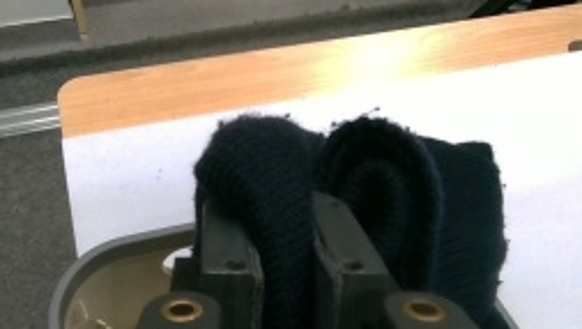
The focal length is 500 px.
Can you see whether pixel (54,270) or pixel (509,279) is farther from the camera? pixel (54,270)
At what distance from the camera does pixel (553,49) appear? approx. 58.6 centimeters
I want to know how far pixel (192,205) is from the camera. approx. 35.2 centimeters
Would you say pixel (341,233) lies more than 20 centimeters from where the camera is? no
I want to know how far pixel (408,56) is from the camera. approx. 54.1 centimeters
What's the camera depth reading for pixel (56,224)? approx. 99.6 centimeters
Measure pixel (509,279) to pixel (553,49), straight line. approx. 33.1 centimeters
